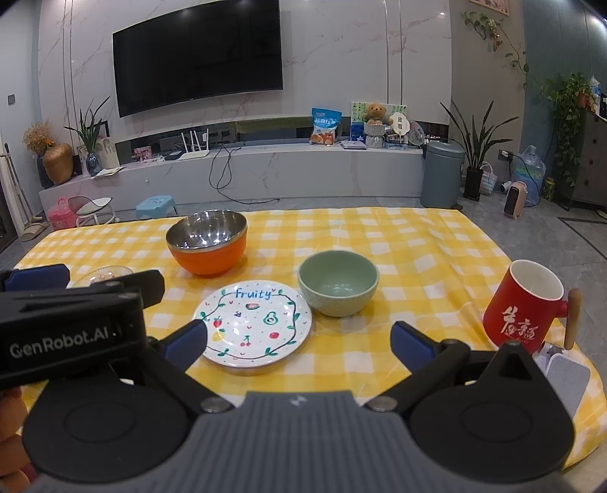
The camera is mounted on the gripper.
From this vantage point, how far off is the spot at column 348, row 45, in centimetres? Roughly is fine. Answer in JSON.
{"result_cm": 144}
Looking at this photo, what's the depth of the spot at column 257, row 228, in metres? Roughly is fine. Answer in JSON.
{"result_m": 0.56}
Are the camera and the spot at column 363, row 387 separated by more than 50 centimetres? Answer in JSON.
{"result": false}
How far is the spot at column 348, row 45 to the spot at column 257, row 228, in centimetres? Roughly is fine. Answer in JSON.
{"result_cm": 160}
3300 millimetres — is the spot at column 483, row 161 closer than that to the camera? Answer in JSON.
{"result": true}
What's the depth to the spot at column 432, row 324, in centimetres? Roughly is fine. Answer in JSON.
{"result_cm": 32}
